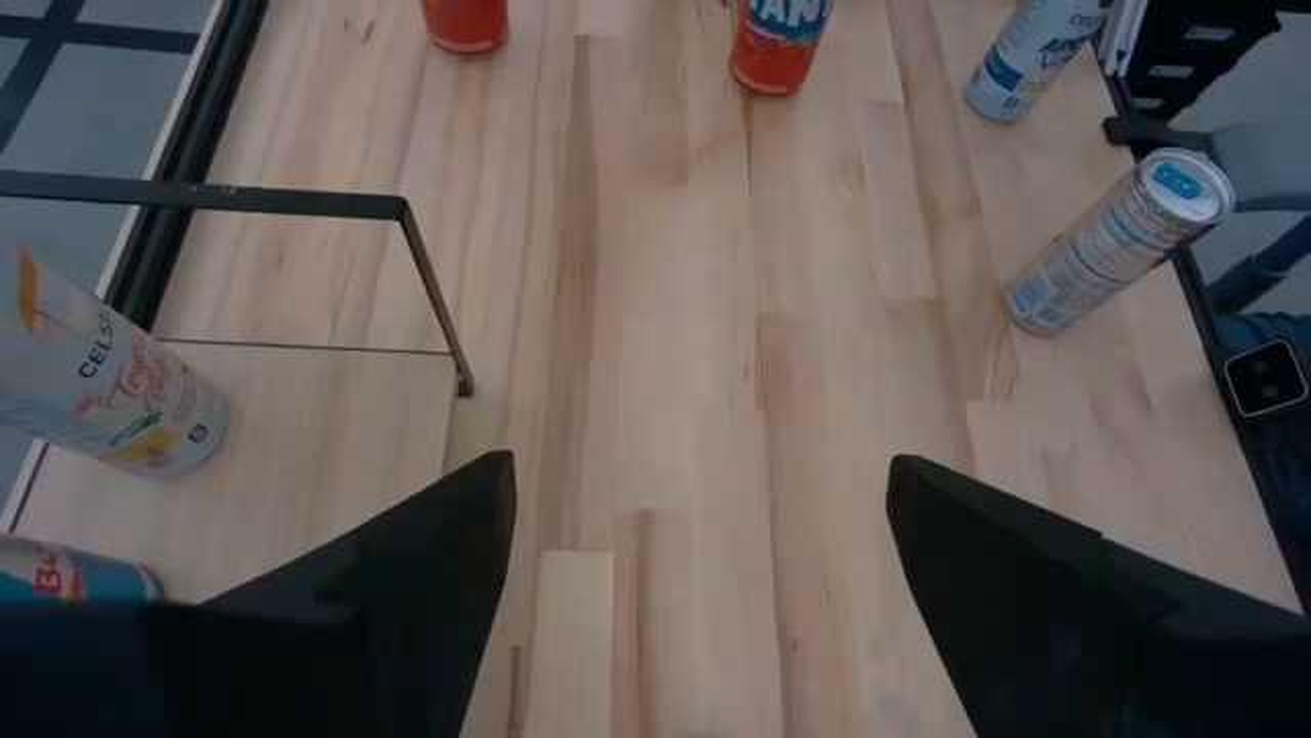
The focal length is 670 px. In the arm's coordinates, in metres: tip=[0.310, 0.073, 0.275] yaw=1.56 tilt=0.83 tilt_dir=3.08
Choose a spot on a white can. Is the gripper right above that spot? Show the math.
White can: pixel (103, 392)
Where the gripper would land: (653, 654)
Offset right in the picture ≈ -0.224 m
Offset up in the picture ≈ 0.083 m
Picture right, in the arm's axes = (cos(yaw), sin(yaw)) = (cos(1.56), sin(1.56)) = (0.011, 1.000)
Picture up, in the arm's axes = (-sin(yaw), cos(yaw)) = (-1.000, 0.011)
Move = offset right × picture right + offset up × picture up = -0.224 × (0.011, 1.000) + 0.083 × (-1.000, 0.011) = (-0.085, -0.223) m
New position = tip + move = (0.310, 0.073) + (-0.085, -0.223) = (0.225, -0.150) m
Distance to move = √((-0.085)² + (-0.223)²) = 0.239 m
Lined up (within 0.02 m)? 0.239 ≥ 0.02, so no
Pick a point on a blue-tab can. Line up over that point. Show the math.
Blue-tab can: pixel (48, 572)
Where the gripper would land: (653, 654)
Offset right in the picture ≈ -0.225 m
Offset up in the picture ≈ 0.015 m
Picture right, in the arm's axes = (cos(yaw), sin(yaw)) = (cos(1.56), sin(1.56)) = (0.011, 1.000)
Picture up, in the arm's axes = (-sin(yaw), cos(yaw)) = (-1.000, 0.011)
Move = offset right × picture right + offset up × picture up = -0.225 × (0.011, 1.000) + 0.015 × (-1.000, 0.011) = (-0.017, -0.225) m
New position = tip + move = (0.310, 0.073) + (-0.017, -0.225) = (0.293, -0.152) m
Distance to move = √((-0.017)² + (-0.225)²) = 0.226 m
Lined up already (within 0.02 m)? 0.226 ≥ 0.02, so no
